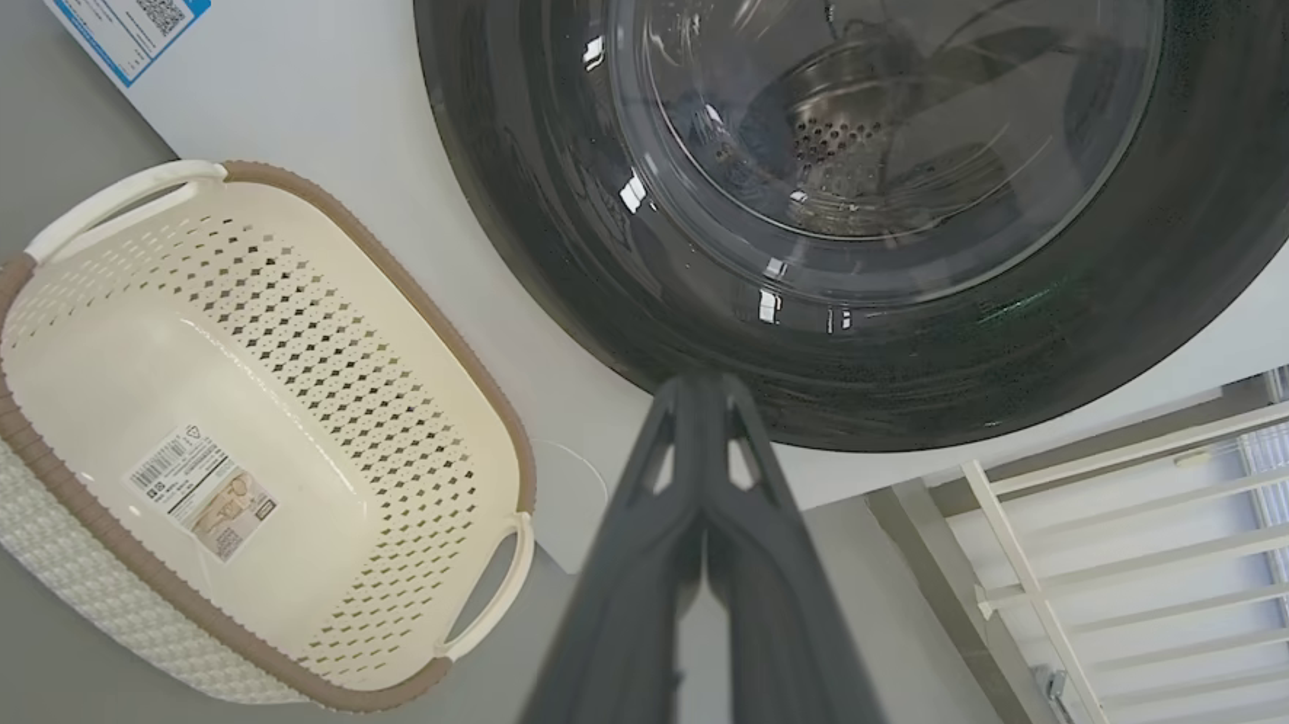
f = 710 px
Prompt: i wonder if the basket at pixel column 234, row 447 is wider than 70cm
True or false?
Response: False

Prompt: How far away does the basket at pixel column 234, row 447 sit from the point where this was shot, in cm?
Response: About 44.3cm

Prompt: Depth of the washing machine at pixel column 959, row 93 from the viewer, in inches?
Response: About 15.4in

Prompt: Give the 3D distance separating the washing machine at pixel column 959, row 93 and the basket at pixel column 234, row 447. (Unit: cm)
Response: About 48.9cm

